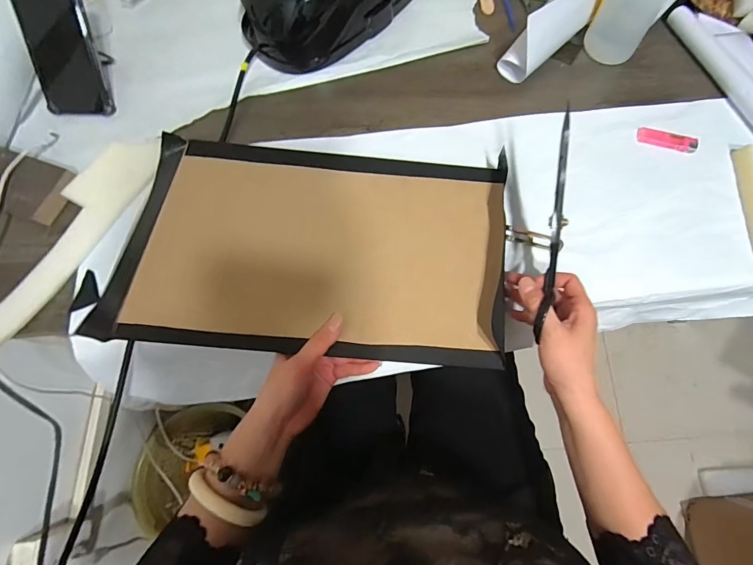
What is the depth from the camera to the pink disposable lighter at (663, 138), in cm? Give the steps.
Edges: (636, 133), (698, 147)
True span across the line of sight ≈ 8.7 cm
Span in the image = sqrt((698 - 636)^2 + (147 - 133)^2) = 64 px
Focal length ≈ 390 px
Distance from the camera = focal length * true span / span in the image = 390 * 8.7 / 64 = 53.0 cm
